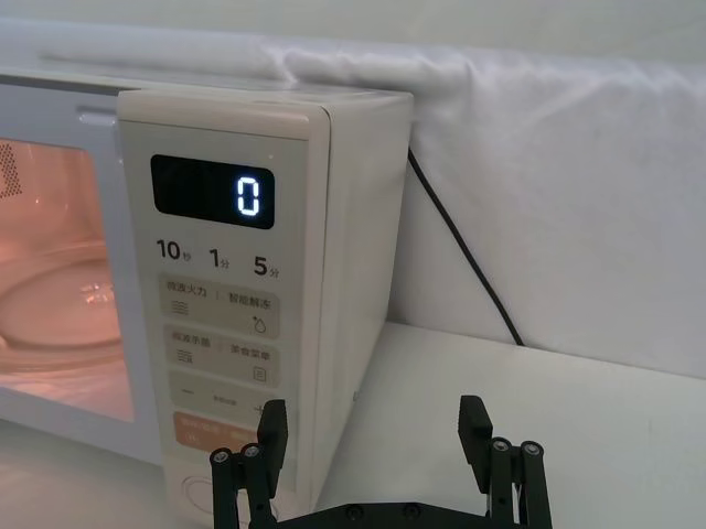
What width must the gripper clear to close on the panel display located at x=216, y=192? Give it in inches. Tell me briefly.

The physical width of the panel display located at x=216, y=192 comes out to 1 in.

